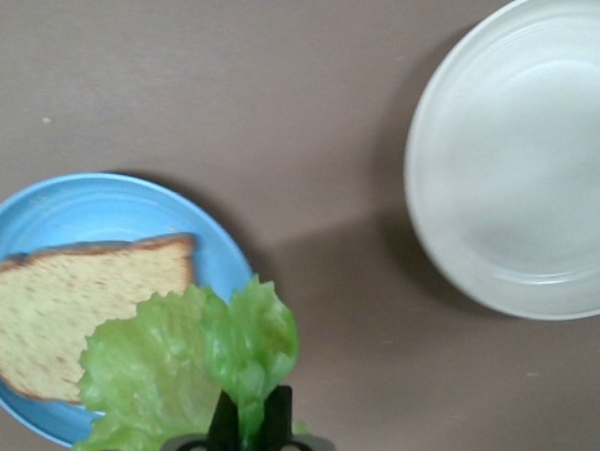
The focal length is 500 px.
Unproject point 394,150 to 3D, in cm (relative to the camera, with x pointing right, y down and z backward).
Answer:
(6.1, -4.8, -32.2)

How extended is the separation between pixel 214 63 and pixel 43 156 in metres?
0.13

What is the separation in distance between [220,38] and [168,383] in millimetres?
223

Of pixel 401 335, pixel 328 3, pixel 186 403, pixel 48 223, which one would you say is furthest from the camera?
pixel 401 335

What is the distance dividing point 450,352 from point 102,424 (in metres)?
0.26

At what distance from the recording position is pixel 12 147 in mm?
321

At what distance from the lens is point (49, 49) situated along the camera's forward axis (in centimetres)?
30.7

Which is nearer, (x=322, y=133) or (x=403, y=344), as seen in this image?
(x=322, y=133)

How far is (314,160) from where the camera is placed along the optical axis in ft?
1.06

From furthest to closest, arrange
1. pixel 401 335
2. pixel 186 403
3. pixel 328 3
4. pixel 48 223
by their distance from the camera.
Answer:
pixel 401 335 → pixel 48 223 → pixel 328 3 → pixel 186 403

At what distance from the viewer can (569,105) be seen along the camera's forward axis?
1.019 ft

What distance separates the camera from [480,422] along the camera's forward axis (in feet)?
1.22

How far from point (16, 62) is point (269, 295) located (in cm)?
25.2

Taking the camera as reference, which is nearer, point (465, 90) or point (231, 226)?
point (465, 90)

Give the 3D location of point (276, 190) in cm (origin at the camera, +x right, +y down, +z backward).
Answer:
(-1.6, -2.3, -32.9)

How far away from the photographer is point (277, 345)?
155 millimetres

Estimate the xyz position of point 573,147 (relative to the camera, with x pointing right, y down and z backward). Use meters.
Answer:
(0.173, -0.049, -0.317)

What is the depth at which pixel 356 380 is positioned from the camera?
0.36 m

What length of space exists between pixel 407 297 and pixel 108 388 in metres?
0.23

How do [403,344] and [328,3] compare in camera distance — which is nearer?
[328,3]

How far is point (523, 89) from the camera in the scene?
0.31 meters

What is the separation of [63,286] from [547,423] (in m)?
0.36

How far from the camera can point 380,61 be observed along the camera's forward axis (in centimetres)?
30.9
